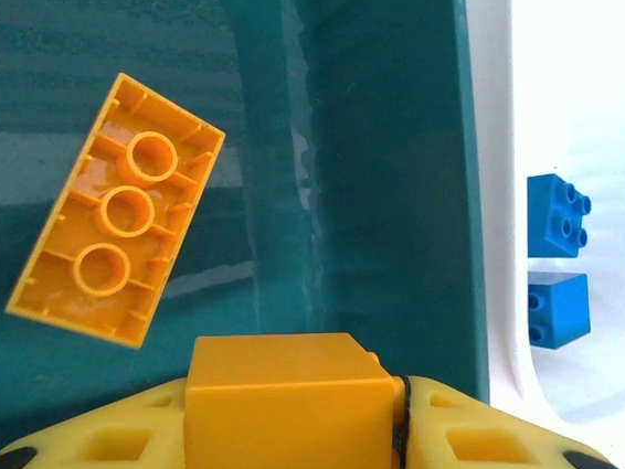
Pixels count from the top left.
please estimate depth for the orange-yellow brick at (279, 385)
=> ~73 millimetres.
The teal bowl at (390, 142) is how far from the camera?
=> ~144 millimetres.
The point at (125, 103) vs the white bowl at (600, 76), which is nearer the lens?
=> The point at (125, 103).
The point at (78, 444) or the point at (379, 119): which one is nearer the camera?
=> The point at (78, 444).
